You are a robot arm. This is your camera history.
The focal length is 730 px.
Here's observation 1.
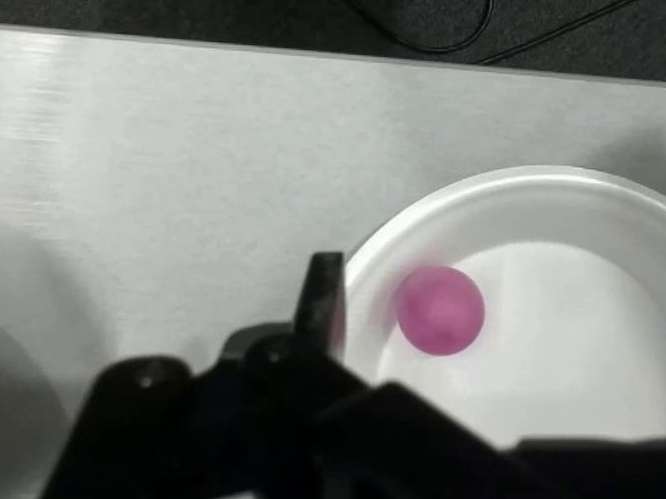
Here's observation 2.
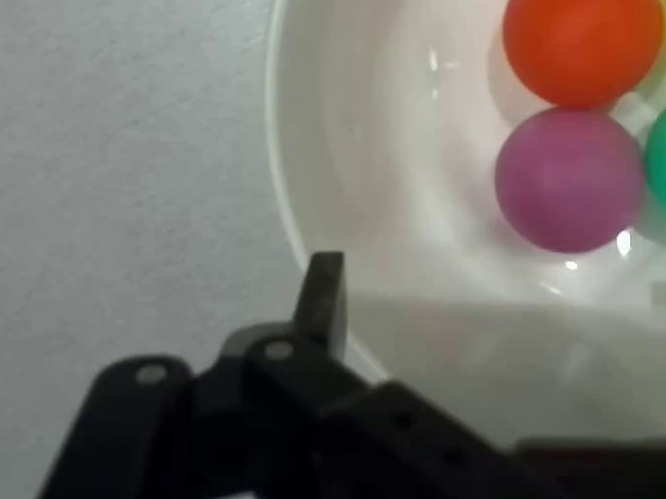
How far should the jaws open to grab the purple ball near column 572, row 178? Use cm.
3.7 centimeters.
